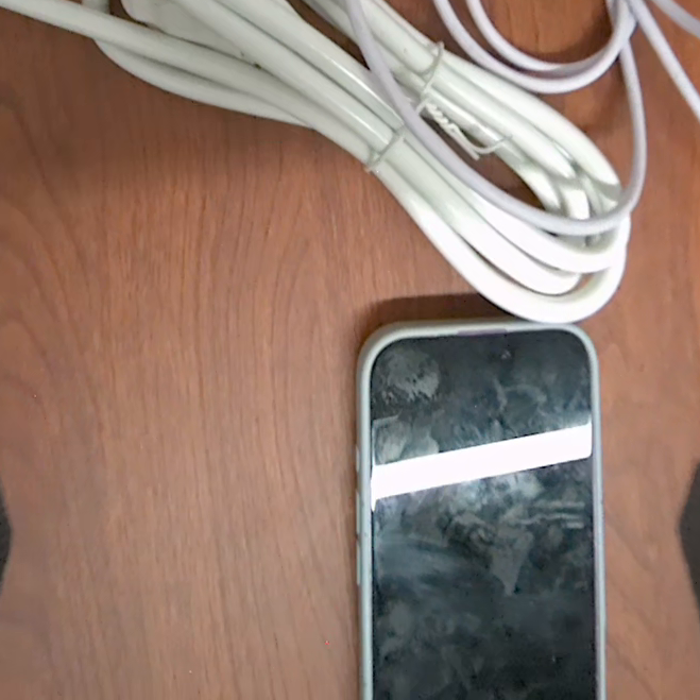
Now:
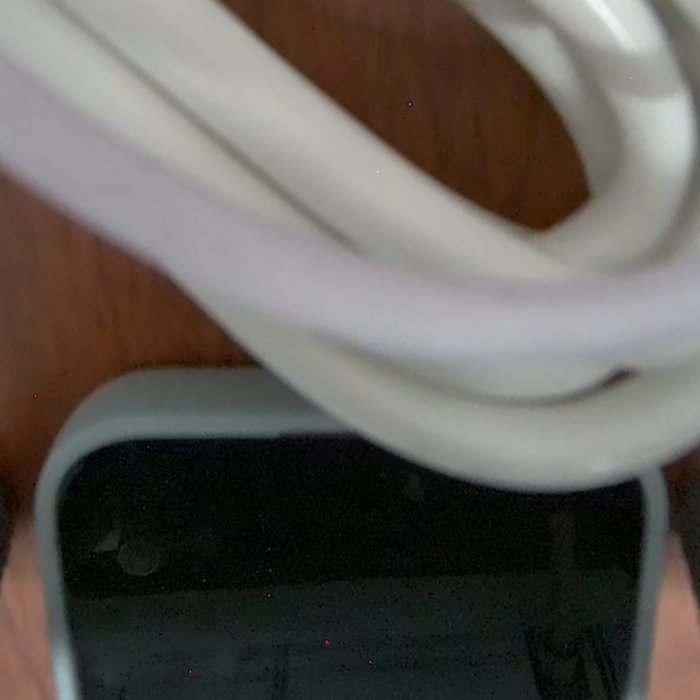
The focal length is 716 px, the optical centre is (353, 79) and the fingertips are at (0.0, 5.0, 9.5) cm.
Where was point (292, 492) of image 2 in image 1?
[462, 360]
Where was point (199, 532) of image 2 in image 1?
[425, 378]
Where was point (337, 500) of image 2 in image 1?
[478, 362]
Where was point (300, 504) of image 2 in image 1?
[464, 365]
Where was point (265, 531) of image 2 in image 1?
[450, 376]
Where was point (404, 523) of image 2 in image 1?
[502, 369]
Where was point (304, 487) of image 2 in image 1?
[466, 357]
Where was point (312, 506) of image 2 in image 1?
[469, 366]
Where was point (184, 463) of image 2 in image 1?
[420, 348]
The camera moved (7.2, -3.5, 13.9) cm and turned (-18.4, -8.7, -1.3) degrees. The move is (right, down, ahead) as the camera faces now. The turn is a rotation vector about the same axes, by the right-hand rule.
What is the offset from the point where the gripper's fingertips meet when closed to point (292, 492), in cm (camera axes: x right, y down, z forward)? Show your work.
In image 1: (462, 360)
Lens distortion: small
With the camera's turn undone = (462, 360) rotated by (18.4, 8.7, 1.3) degrees = (562, 125)
Disparity in y = 125 - 492 = -367 px
Pixels from centre = 125 - 79 = 46 px
Depth = (focal length * move down - pixels from centre * move ahead) / disparity = (716 * (-3.5) - 46 * 13.9) / (-367) = (-2506 - 639.4) / (-367) = -3145.4 / (-367) = 8.6 cm
Right of the camera ≈ -0.7 cm
Down from the camera ≈ 4.6 cm
From the fingertips = (right, down, depth) - fingertips = (-0.7, 4.6, 8.6) - (0.0, 5.0, 9.5) = (-0.7, -0.4, -0.9) cm
Would closing now pinch that exact spot? yes
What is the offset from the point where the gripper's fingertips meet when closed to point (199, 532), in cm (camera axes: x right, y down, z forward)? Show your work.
In image 1: (425, 378)
Lens distortion: small
With the camera's turn undone = (425, 378) rotated by (18.4, 8.7, 1.3) degrees = (524, 139)
Disparity in y = 139 - 532 = -393 px
Pixels from centre = 139 - 79 = 60 px
Depth = (focal length * move down - pixels from centre * move ahead) / disparity = (716 * (-3.5) - 60 * 13.9) / (-393) = (-2506 - 834) / (-393) = -3340 / (-393) = 8.5 cm
Right of the camera ≈ -1.8 cm
Down from the camera ≈ 5.0 cm
From the fingertips = (right, down, depth) - fingertips = (-1.8, 5.0, 8.5) - (0.0, 5.0, 9.5) = (-1.8, 0.0, -1.0) cm
Would closing now pinch that exact spot? yes
